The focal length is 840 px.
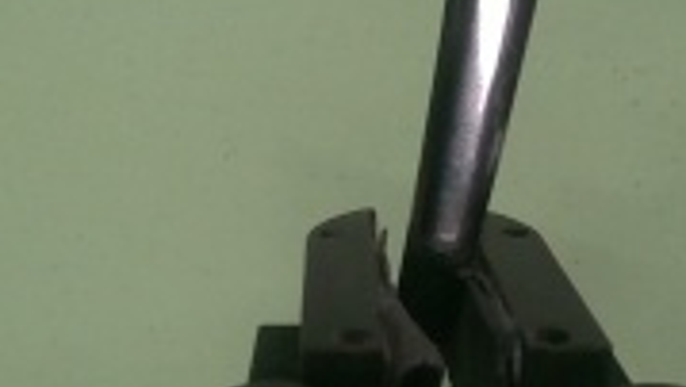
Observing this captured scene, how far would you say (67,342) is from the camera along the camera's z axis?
164 mm

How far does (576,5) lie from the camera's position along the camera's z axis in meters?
0.15

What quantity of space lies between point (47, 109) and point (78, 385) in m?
0.06

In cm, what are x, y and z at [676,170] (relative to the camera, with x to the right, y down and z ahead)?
(5.5, -0.4, 13.8)

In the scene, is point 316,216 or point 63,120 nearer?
point 316,216

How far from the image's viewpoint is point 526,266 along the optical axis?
0.296 ft

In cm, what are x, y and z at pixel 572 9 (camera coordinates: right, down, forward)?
(4.2, -3.3, 15.2)

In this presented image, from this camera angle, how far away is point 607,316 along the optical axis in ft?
0.44

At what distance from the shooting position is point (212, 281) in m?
0.16

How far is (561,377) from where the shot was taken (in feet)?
0.24

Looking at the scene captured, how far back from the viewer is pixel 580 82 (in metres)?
0.15

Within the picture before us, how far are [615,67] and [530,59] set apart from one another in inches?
0.58

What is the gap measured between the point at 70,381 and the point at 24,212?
39 millimetres

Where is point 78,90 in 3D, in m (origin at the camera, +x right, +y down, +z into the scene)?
(-0.058, -0.022, 0.183)

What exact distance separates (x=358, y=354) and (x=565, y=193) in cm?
7.8

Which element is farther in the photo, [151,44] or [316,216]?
[151,44]

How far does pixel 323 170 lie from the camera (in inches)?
6.23

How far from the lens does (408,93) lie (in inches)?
6.21

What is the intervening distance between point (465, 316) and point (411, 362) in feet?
0.04

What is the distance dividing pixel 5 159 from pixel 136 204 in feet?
0.12

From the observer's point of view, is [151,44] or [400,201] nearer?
[400,201]
